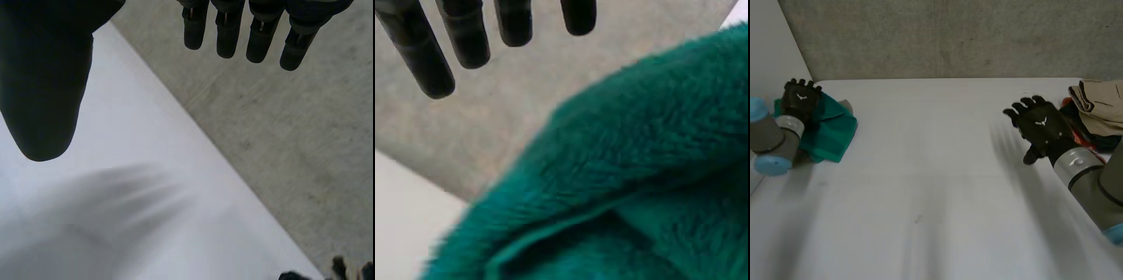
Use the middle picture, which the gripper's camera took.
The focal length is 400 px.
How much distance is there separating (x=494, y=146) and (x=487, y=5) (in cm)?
16.4

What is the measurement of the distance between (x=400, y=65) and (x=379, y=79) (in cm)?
3.0

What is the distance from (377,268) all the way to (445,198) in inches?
4.62

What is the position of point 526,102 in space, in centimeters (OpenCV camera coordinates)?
(-4.2, -4.4, 49.3)

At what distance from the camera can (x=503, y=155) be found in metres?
0.501

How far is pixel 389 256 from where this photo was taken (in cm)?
39.4

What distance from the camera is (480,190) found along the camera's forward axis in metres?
0.505

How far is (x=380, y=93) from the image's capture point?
48.5cm

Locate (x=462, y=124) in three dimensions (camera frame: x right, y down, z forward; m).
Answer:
(-0.120, -0.017, 0.494)

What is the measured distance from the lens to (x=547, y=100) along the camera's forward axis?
49.4 cm

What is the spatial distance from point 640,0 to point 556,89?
0.482ft

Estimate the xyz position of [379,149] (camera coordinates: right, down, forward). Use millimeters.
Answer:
(-220, 12, 493)

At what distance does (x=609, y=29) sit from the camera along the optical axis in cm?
48.7

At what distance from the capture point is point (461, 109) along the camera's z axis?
491mm

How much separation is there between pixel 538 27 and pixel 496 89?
88 millimetres

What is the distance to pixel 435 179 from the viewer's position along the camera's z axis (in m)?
0.501

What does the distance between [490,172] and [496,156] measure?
2.2 centimetres

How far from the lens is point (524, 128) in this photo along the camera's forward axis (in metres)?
0.497
